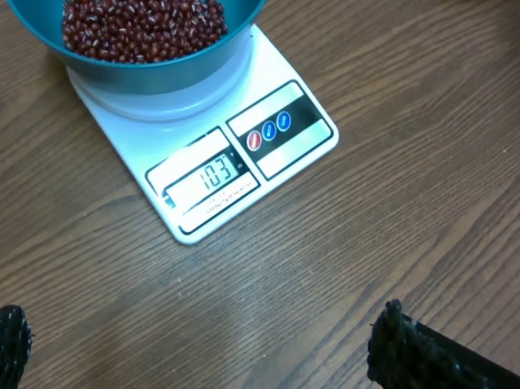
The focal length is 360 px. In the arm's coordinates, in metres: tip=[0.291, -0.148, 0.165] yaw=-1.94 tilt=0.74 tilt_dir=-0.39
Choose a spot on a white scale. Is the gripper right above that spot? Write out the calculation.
White scale: at (213, 140)
Going straight down, the gripper lands at: (200, 312)
Gap right in the picture ≈ 0.008 m
Gap up in the picture ≈ 0.123 m
Picture right, in the arm's axes = (cos(yaw), sin(yaw)) = (cos(-1.94), sin(-1.94)) = (-0.361, -0.933)
Picture up, in the arm's axes = (-sin(yaw), cos(yaw)) = (0.933, -0.361)
Move = gap right * picture right + gap up * picture up = 0.008 * (-0.361, -0.933) + 0.123 * (0.933, -0.361) = (0.112, -0.052) m
Goal = tip + move = (0.291, -0.148) + (0.112, -0.052) = (0.403, -0.200) m
Distance to move = sqrt(0.112^2 + (-0.052)^2) = 0.123 m
Lined up (within 0.02 m)? 0.123 >= 0.02, so no
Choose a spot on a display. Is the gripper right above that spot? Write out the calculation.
Display: at (203, 182)
Going straight down, the gripper lands at: (200, 312)
Gap right in the picture ≈ 0.001 m
Gap up in the picture ≈ 0.092 m
Picture right, in the arm's axes = (cos(yaw), sin(yaw)) = (cos(-1.94), sin(-1.94)) = (-0.361, -0.933)
Picture up, in the arm's axes = (-sin(yaw), cos(yaw)) = (0.933, -0.361)
Move = gap right * picture right + gap up * picture up = 0.001 * (-0.361, -0.933) + 0.092 * (0.933, -0.361) = (0.085, -0.034) m
Goal = tip + move = (0.291, -0.148) + (0.085, -0.034) = (0.376, -0.182) m
Distance to move = sqrt(0.085^2 + (-0.034)^2) = 0.092 m
Lined up (within 0.02 m)? 0.092 >= 0.02, so no
